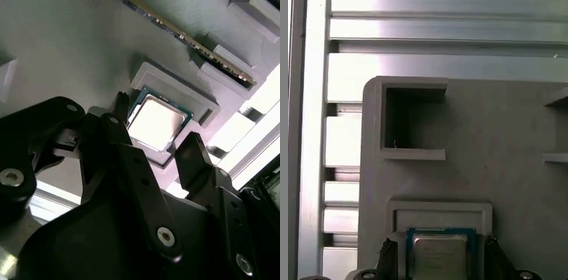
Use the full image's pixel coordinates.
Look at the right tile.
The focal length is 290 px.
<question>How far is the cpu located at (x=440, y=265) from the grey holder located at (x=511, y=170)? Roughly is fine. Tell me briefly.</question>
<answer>Roughly 0.07m in a straight line.</answer>
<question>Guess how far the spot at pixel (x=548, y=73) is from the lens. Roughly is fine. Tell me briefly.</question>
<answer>That's 0.18m.</answer>
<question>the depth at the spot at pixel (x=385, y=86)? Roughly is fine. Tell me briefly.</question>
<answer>The spot at pixel (x=385, y=86) sits about 0.13m away.</answer>
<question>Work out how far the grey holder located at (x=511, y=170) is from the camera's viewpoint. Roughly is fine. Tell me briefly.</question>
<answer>Depth: 0.17m.</answer>
